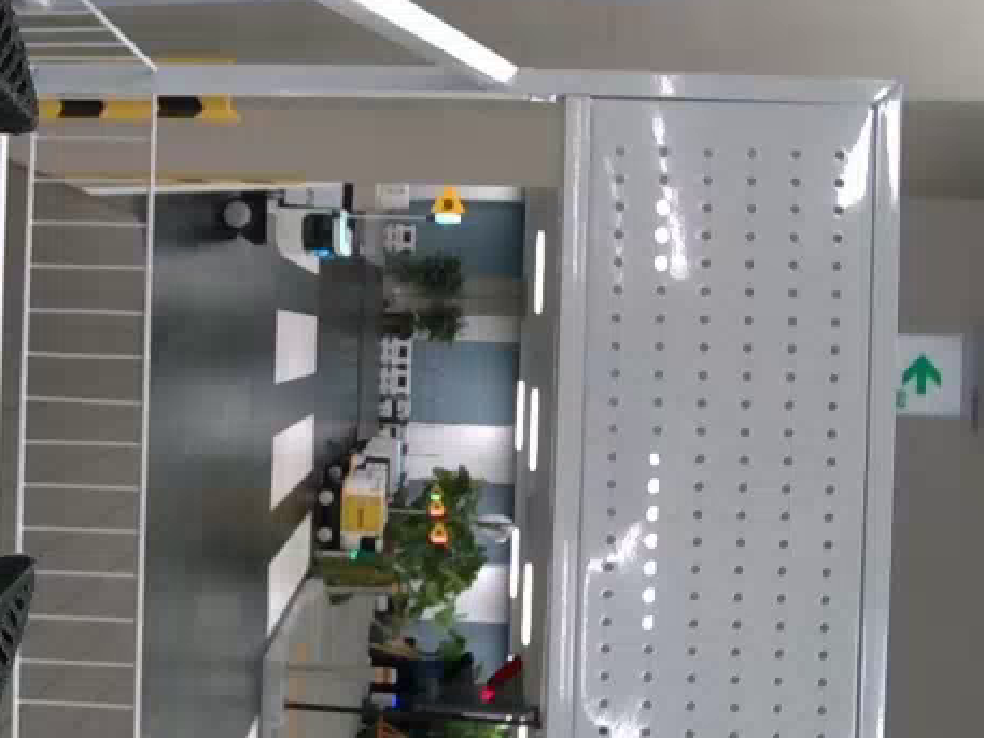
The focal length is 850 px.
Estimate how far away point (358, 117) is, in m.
1.644
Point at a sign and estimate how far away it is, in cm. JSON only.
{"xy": [929, 377], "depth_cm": 232.3}
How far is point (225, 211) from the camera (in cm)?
460.8
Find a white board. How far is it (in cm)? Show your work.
Location: (741, 478)
Endpoints: (556, 478), (889, 490)
Size in pixels = √((889 − 556)² + (490 − 478)²) = 333 px
Actual size ≈ 19.2 cm
Depth = focal length × actual size / size in pixels = 850 × 19.2 / 333 = 49.0 cm
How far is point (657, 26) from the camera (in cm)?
146.7
